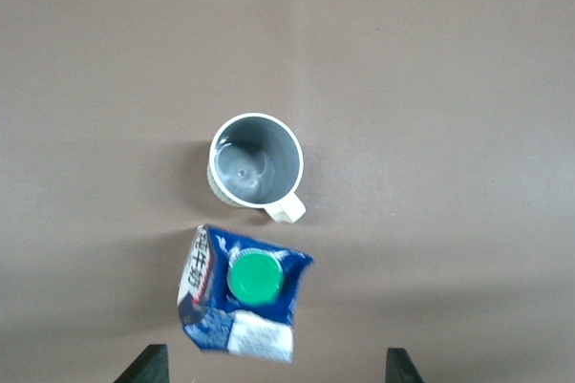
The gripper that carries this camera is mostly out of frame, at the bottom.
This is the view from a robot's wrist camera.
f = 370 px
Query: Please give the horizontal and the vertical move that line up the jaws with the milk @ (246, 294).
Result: left 2.0 cm / up 2.1 cm
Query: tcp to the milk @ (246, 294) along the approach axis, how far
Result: 4.3 cm
